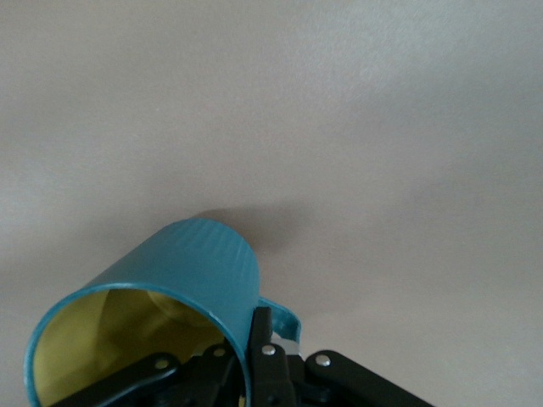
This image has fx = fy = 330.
whether the cup at [192, 280] is farther from the viewer than point [375, 41]
(A) No (B) Yes

A

Point [232, 340]: less than 200mm from camera?
(A) Yes (B) No

A

How far off is point [131, 270] from whoever took this picture?
(A) 56mm (B) 121mm (C) 26mm

B

